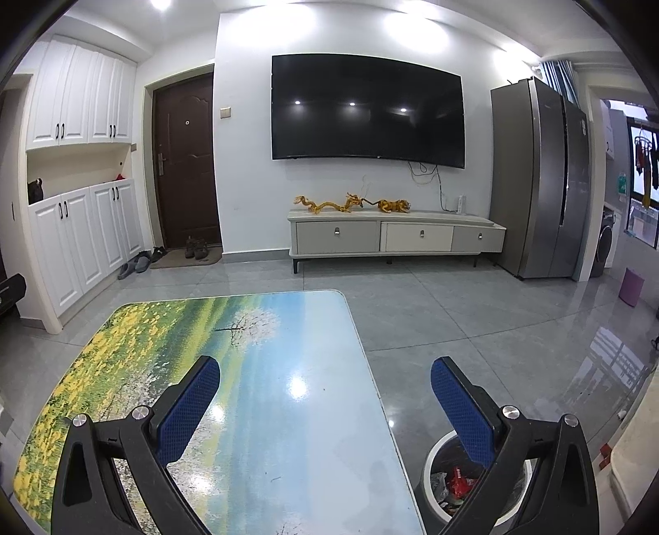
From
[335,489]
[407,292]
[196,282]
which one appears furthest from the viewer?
[196,282]

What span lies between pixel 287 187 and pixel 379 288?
103.6 centimetres

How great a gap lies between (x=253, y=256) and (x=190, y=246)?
77.3 centimetres

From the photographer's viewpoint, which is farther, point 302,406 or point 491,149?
point 491,149

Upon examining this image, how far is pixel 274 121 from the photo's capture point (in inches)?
60.34

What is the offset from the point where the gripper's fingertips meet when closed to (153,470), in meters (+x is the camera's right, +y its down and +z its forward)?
(-0.045, 0.011, -0.089)

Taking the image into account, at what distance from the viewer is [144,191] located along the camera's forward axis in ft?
6.71

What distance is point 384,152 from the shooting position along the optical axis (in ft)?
5.59

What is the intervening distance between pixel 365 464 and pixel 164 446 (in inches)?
9.02

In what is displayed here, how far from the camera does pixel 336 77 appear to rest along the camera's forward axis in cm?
140.2

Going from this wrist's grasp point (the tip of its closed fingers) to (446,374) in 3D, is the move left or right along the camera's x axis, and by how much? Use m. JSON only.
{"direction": "right", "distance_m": 0.050}

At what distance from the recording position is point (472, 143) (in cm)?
171.8

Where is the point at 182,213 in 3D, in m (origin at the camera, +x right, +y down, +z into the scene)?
(-1.591, -0.812, 2.411)

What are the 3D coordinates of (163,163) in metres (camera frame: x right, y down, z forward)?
(-1.803, -1.376, 2.144)

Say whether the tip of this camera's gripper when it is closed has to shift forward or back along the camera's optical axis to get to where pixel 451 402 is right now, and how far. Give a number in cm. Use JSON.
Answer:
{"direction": "back", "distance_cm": 4.3}

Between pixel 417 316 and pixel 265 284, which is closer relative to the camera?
pixel 417 316

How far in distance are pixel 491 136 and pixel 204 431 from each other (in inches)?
107.67

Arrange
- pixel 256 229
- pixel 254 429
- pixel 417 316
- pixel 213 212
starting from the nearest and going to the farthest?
pixel 254 429 → pixel 417 316 → pixel 256 229 → pixel 213 212

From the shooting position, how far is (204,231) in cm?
251.8

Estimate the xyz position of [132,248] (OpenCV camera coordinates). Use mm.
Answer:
(-2040, -402, 2079)

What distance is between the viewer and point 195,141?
6.863 ft

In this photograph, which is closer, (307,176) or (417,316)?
(417,316)

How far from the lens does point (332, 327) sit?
44.2cm

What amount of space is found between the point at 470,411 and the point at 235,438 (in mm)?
267

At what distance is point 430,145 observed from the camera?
1.68m

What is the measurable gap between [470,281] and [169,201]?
305.5 centimetres

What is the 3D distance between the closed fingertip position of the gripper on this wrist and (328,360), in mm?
250
